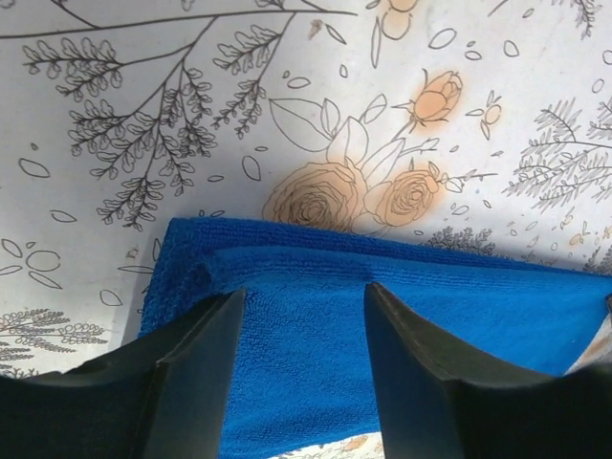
What is the distance between the camera and pixel column 410, row 117?
a. 2 cm
b. 8 cm
c. 4 cm
d. 14 cm
d.

Is pixel column 416, row 382 nearer to the camera than pixel column 213, row 221, or the other way round?
a. pixel column 213, row 221
b. pixel column 416, row 382
b.

Judging from the image, how far is pixel column 572, row 200 from pixel column 264, row 81?
a. 19 cm
b. 38 cm
a.

quick q: pixel column 234, row 44 farther from cam than pixel column 572, row 200?
a. Yes
b. No
b.

